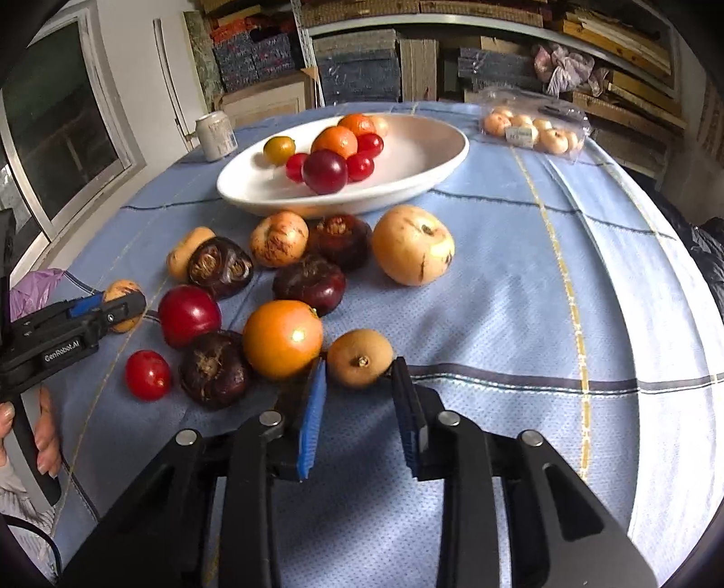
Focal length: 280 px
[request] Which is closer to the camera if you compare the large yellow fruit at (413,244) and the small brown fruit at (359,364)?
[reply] The small brown fruit.
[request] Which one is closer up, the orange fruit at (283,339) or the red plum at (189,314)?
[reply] The orange fruit.
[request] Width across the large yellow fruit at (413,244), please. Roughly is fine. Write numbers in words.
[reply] Five centimetres.
